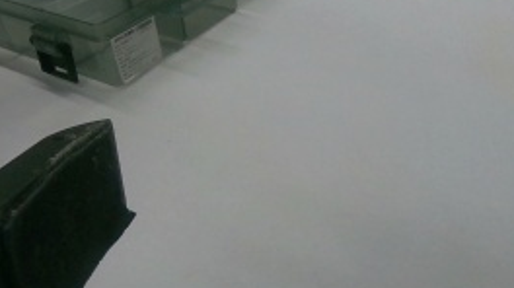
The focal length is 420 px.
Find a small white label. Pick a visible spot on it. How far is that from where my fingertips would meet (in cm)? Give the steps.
Where the fingertips would meet: at (332, 166), depth ~ 11.2 cm
Small white label: at (135, 45), depth ~ 24.7 cm
Forward = object depth - fingertip depth = 24.7 - 11.2 = 13.5 cm
Right of the fingertips ~ -10.5 cm
Down from the fingertips ~ -6.3 cm
Total distance = sqrt(forward**2 + right**2 + down**2) = sqrt(13.5**2 + (-10.5)**2 + (-6.3)**2) = 18.2 cm
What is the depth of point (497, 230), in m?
0.172
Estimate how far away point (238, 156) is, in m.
0.208
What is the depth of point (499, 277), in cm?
15.6
